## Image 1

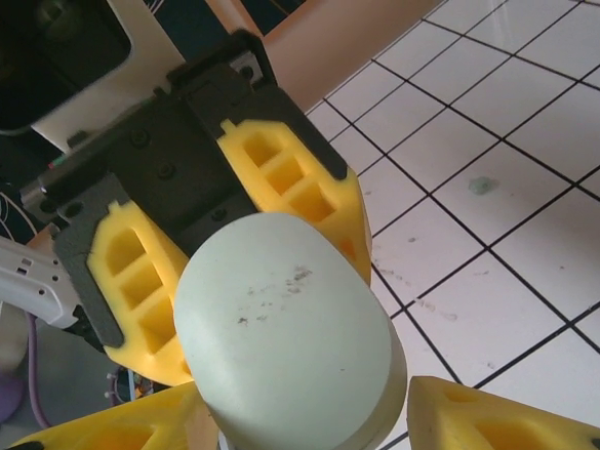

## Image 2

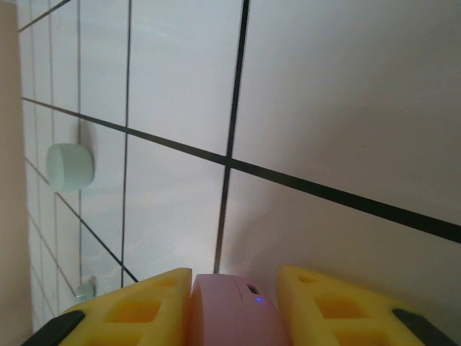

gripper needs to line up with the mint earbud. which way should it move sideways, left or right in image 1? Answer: Right.
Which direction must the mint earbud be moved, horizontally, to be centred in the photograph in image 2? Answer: Right.
